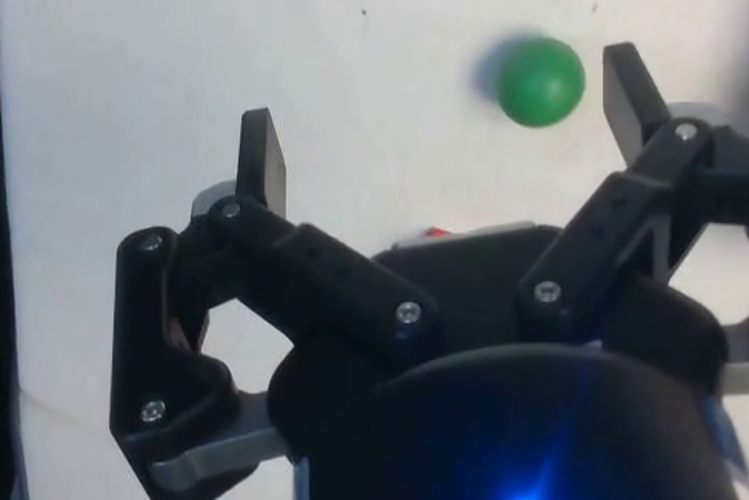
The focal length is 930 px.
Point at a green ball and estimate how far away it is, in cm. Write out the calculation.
Location: (542, 77)
Edges: (541, 39), (541, 126)
Apparent size = 126 − 39 = 87 px
Physical size ≈ 4.2 cm
Distance = focal length × physical size ÷ apparent size = 930 × 4.2 ÷ 87 = 44.9 cm
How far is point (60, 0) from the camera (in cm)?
47.5
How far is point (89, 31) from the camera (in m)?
0.484
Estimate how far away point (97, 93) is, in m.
0.506
